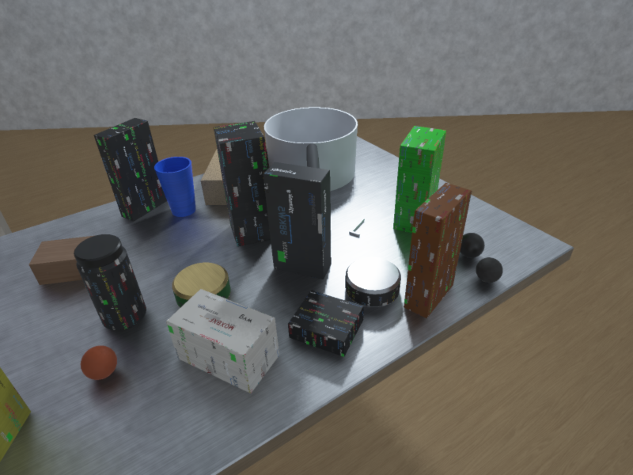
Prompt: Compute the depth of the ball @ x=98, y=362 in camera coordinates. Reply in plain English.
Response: Somewhere near 56.0 cm.

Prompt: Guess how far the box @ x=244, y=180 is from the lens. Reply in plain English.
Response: The camera is 73.7 cm from the box @ x=244, y=180.

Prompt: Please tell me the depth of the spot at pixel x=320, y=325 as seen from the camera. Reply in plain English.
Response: 60.8 cm.

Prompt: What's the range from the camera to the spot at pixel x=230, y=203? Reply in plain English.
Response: Around 75.3 cm.

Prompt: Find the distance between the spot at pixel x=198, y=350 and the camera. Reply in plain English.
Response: About 56.3 cm from the camera.

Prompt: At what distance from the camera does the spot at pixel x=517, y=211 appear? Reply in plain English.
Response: 243.7 cm or so.

